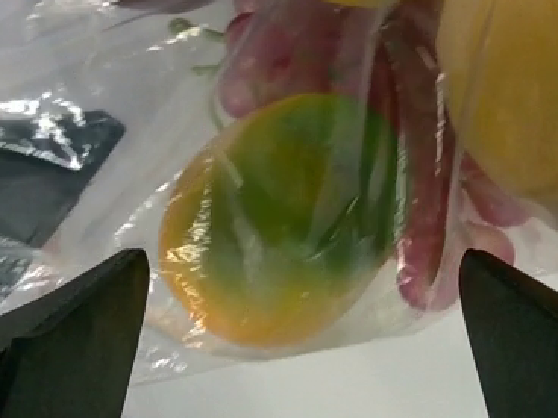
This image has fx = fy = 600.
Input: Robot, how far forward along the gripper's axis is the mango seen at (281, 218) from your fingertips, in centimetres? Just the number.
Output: 1.3
